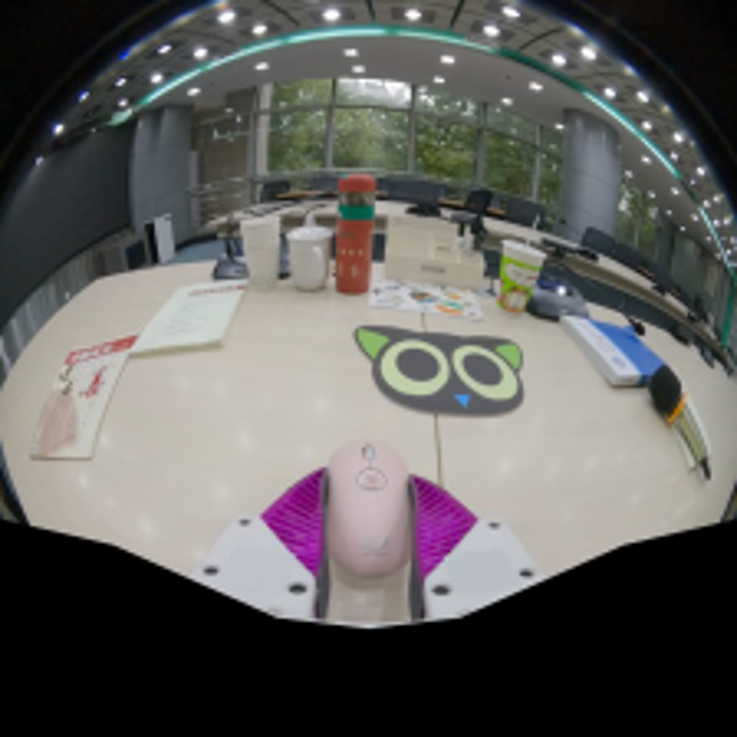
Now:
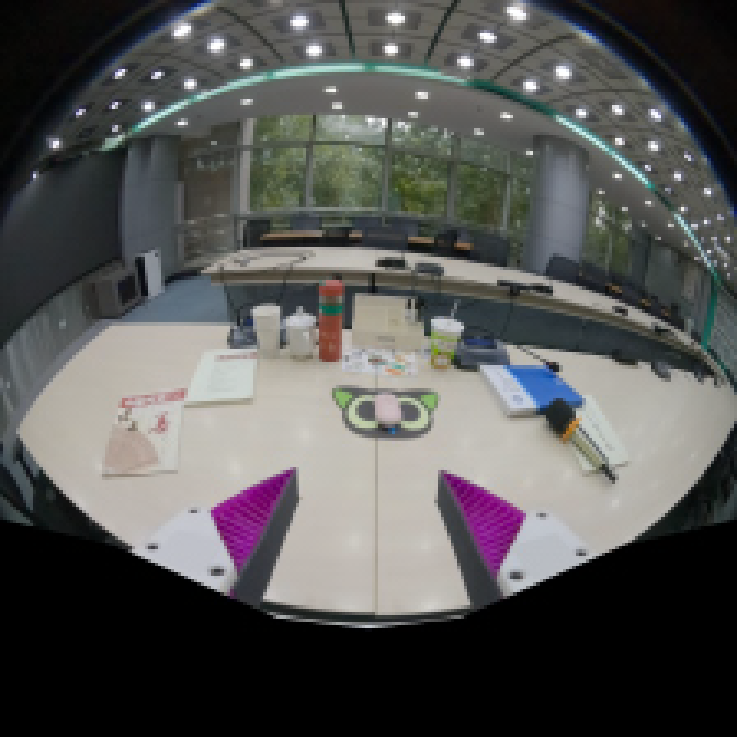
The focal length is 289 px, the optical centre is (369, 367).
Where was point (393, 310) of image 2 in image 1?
[440, 236]
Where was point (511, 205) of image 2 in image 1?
[540, 178]
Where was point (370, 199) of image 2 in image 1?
[394, 167]
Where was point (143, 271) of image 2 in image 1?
[152, 235]
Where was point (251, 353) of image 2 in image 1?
[238, 285]
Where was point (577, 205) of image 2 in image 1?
[610, 181]
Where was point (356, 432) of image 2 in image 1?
[399, 400]
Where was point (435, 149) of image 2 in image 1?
[462, 118]
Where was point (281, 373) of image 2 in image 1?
[276, 308]
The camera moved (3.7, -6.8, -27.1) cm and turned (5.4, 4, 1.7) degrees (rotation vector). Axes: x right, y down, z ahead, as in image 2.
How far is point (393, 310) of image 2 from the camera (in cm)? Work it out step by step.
Same point in image 1: (440, 236)
Lens distortion: too large to triangulate
Estimated depth: about 91.2 cm
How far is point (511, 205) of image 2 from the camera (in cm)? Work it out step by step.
Same point in image 1: (540, 178)
Lens distortion: too large to triangulate
Estimated depth: about 433.2 cm
